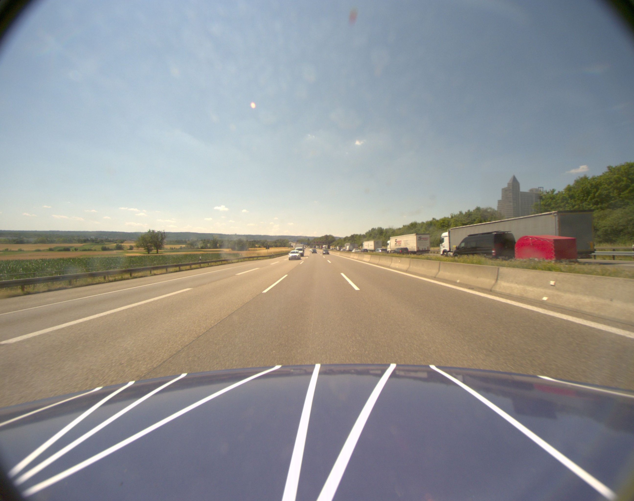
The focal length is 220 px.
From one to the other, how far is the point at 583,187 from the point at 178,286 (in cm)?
5406

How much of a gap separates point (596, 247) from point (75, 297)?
31.7 metres

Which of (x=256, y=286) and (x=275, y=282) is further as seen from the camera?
(x=275, y=282)

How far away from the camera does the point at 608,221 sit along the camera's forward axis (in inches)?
1106

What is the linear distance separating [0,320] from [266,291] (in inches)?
298

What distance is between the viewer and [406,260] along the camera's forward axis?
14.8 metres

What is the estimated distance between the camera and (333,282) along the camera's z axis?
1128 cm

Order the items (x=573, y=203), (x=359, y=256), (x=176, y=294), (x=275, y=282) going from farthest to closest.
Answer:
(x=573, y=203) > (x=359, y=256) > (x=275, y=282) > (x=176, y=294)

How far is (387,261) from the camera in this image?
18708 mm

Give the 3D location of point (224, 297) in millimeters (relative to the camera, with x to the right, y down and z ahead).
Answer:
(-3703, 1734, 8765)

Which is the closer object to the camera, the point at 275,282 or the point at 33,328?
the point at 33,328

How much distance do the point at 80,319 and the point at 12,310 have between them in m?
4.20

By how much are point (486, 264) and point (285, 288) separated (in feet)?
29.2

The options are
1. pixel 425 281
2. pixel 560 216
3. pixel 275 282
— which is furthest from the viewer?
pixel 560 216

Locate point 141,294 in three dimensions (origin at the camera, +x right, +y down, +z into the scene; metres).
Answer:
(-7.85, 1.85, 9.88)

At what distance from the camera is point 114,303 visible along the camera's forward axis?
26.7 feet

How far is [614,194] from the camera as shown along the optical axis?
31.3m

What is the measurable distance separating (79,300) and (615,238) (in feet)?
161

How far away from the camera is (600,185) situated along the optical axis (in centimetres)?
3326

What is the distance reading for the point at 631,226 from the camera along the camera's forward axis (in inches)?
1019

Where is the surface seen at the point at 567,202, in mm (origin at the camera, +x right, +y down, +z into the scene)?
(42181, -8474, 37628)

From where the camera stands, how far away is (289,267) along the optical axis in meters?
22.1

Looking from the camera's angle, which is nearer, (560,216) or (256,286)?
(256,286)
